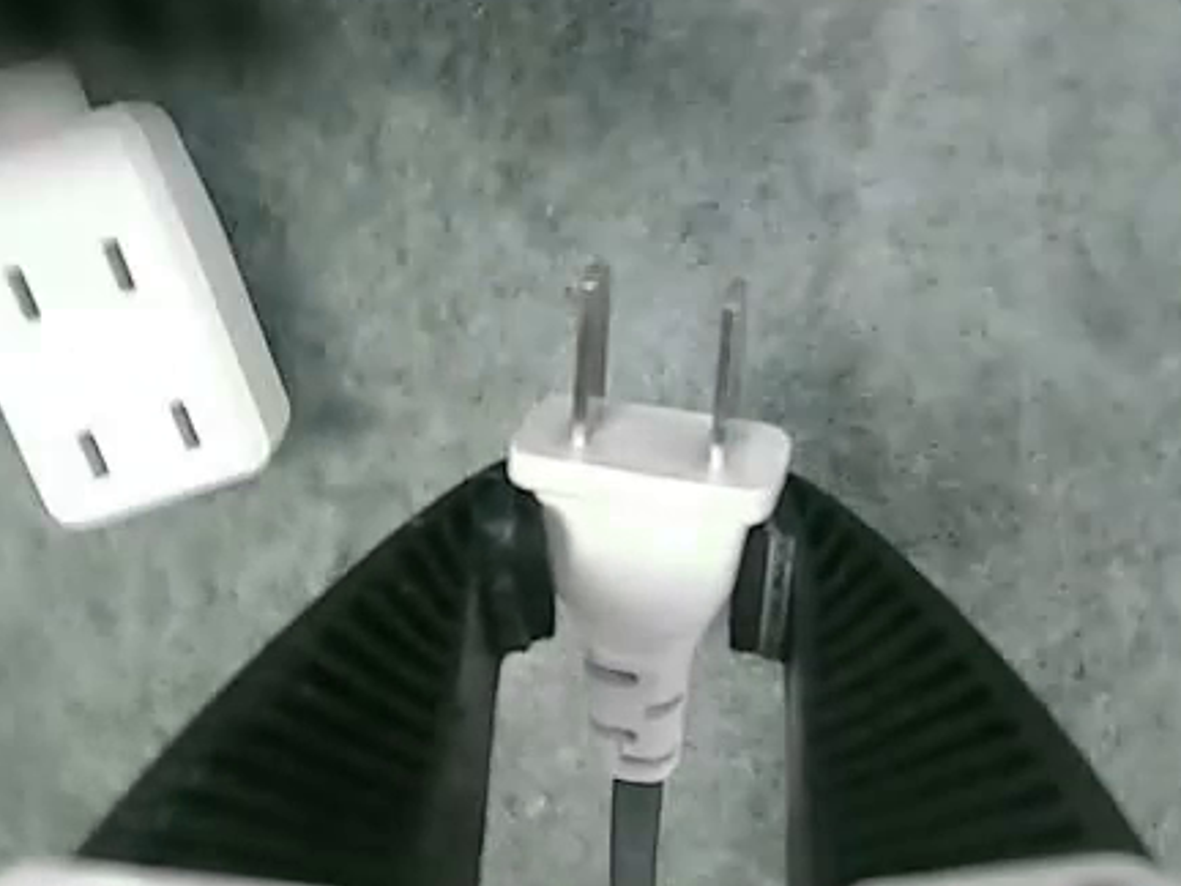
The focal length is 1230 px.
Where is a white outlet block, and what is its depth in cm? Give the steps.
Pixel: (91, 313)
Endpoints: (13, 70), (177, 499)
Span in the image = sqrt((177 - 13)^2 + (499 - 70)^2) = 459 px
True span ≈ 6.4 cm
Depth = focal length * true span / span in the image = 1230 * 6.4 / 459 = 17.2 cm
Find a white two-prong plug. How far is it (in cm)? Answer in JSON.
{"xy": [643, 474], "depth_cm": 11.7}
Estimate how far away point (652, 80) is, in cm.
19.2
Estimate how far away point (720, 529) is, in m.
0.119
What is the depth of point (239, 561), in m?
0.199
